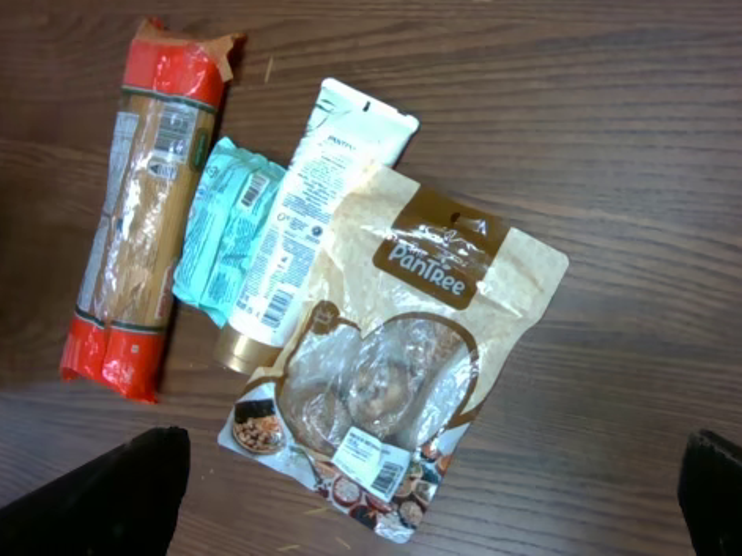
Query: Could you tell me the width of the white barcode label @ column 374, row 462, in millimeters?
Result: Around 46 mm, I'd say.
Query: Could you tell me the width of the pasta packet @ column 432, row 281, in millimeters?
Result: Around 139 mm, I'd say.
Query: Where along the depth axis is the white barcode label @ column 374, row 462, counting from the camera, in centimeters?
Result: About 33.9 cm.
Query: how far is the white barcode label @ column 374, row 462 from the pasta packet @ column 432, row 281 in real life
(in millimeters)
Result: Estimated: 127 mm.
